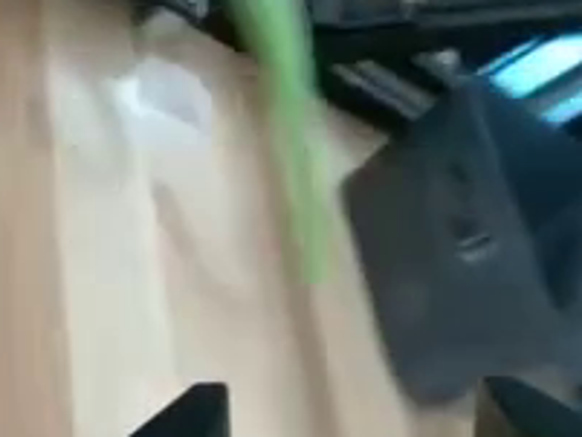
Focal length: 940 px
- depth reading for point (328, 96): 0.47 m.
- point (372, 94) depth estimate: 0.47 m.
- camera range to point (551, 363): 0.37 m.
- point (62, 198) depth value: 0.31 m.
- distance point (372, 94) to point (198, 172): 0.13 m.
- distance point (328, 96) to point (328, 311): 0.12 m.
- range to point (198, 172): 0.37 m.
